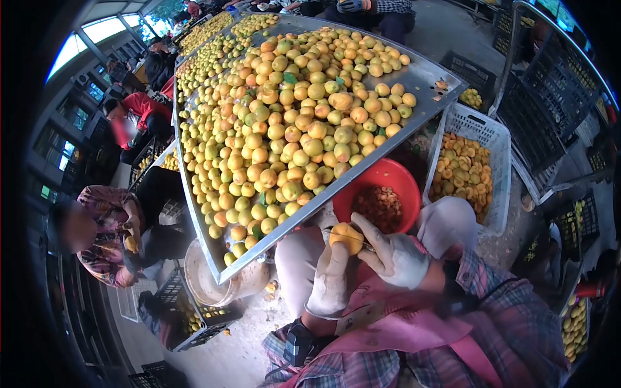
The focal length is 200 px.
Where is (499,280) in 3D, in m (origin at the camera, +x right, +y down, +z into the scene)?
(0.299, 0.147, 0.220)

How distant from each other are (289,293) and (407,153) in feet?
2.69

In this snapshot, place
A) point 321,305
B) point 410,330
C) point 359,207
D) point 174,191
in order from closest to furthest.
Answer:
point 410,330 < point 321,305 < point 359,207 < point 174,191

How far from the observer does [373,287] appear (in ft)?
1.35

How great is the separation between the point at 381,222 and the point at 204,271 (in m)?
0.82

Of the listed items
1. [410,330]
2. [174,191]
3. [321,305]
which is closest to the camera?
[410,330]

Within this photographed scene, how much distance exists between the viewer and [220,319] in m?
0.73

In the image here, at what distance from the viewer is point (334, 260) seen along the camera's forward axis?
0.853 feet

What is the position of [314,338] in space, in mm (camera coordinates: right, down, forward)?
(-18, 213, 240)

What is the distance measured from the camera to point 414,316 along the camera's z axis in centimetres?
23.7

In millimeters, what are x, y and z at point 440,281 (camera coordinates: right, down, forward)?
(181, 136, 256)

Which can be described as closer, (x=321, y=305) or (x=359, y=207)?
(x=321, y=305)

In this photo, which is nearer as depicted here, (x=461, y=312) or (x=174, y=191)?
(x=461, y=312)

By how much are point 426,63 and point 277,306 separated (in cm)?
125.8

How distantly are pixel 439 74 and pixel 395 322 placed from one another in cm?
81.2

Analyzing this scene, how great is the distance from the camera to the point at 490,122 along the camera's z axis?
0.63 meters

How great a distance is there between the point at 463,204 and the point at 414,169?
58.4cm

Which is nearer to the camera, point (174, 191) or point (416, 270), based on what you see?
point (416, 270)

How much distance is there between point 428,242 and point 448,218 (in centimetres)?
8.7

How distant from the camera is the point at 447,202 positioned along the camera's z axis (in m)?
0.43

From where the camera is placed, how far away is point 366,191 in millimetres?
876

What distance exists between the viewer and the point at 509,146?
555 millimetres

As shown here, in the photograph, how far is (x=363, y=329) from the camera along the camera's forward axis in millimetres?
260
